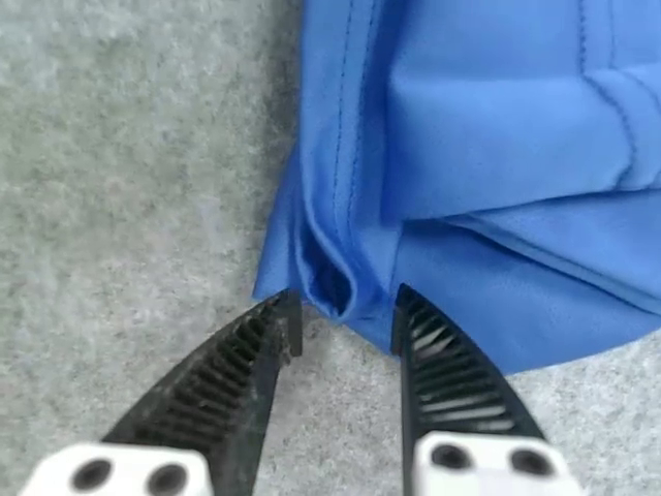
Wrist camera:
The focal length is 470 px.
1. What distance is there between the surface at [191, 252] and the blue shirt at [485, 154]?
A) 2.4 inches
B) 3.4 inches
B
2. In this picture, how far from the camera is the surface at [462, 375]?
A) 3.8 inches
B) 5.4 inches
A
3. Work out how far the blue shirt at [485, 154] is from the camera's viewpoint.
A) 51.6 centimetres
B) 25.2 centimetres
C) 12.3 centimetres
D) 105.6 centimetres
C
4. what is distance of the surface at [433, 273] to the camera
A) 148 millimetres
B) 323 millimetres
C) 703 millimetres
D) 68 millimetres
A
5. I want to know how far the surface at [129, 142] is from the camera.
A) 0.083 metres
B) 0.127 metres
B
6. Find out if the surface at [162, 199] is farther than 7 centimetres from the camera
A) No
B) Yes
B
